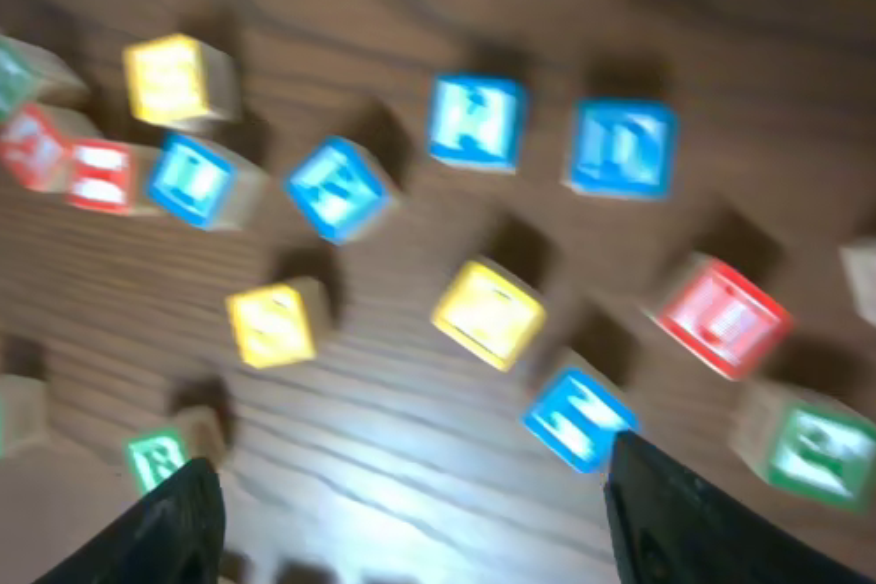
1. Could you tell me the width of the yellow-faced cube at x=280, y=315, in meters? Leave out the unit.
0.039
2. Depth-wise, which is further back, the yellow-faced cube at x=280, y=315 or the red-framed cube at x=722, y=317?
yellow-faced cube
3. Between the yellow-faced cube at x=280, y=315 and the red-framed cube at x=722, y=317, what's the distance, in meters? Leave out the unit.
0.164
